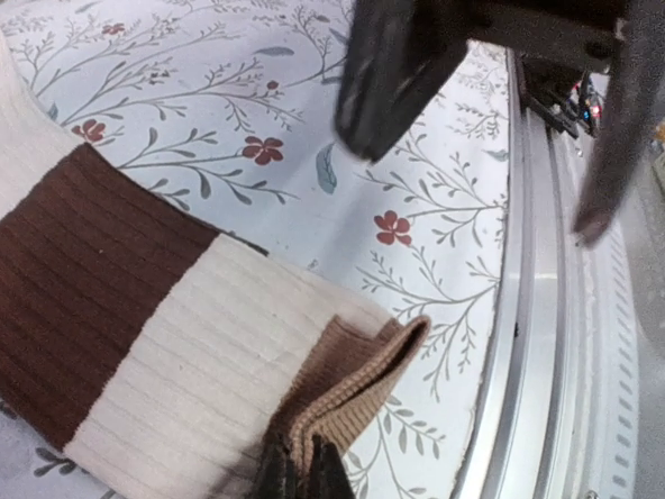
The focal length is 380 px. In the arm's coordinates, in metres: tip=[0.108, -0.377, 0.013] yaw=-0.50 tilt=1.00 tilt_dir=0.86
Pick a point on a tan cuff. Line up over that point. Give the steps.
Tan cuff: at (356, 377)
Going straight down, the gripper lands at: (294, 458)
Offset right in the image ≈ 0.010 m
Offset up in the image ≈ 0.020 m
Image right, in the arm's axes = (cos(yaw), sin(yaw)) = (cos(-0.50), sin(-0.50)) = (0.878, -0.479)
Image up, in the arm's axes = (-sin(yaw), cos(yaw)) = (0.479, 0.878)
Move = offset right × image right + offset up × image up = 0.010 × (0.878, -0.479) + 0.020 × (0.479, 0.878) = (0.018, 0.013) m
Target = tip + move = (0.108, -0.377) + (0.018, 0.013) = (0.126, -0.364) m
Length of the move = √(0.018² + 0.013²) = 0.022 m
Lined up already (within 0.02 m)? 0.022 ≥ 0.02, so no
